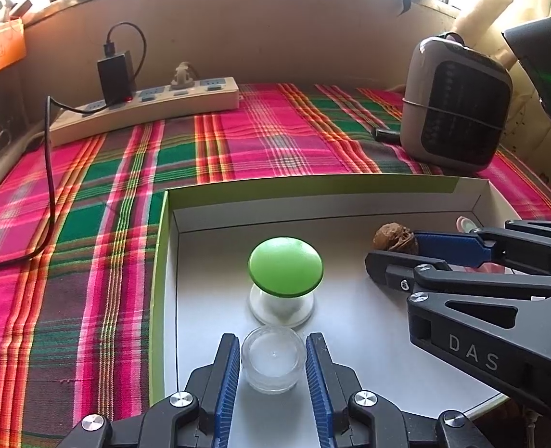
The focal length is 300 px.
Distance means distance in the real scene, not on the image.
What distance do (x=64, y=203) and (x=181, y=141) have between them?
0.420 feet

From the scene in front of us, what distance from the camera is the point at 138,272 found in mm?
161

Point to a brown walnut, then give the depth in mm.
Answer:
[394,238], 156 mm

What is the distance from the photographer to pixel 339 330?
138 mm

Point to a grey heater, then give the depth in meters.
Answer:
[456,103], 0.227 meters

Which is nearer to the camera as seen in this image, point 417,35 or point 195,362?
point 195,362

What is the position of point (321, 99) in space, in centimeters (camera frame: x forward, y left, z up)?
(39.9, -6.5, 18.1)

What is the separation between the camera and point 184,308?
0.143m

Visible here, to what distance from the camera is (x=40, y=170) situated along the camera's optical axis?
0.848ft

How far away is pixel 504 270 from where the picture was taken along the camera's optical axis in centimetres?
16.4

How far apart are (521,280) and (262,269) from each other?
10.4 cm

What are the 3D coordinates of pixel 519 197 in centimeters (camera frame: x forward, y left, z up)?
(26.5, -28.9, 4.5)

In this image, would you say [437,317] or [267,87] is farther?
[267,87]

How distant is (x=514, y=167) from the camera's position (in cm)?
32.8

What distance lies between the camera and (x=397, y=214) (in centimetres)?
20.4

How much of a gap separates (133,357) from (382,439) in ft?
0.390

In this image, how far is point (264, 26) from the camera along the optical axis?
41.8 cm

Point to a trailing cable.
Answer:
[50,180]

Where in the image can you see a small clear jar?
(272,366)

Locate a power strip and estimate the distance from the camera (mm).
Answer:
(146,108), 316 mm

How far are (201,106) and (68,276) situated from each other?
25.5cm

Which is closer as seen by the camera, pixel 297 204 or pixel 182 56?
pixel 297 204
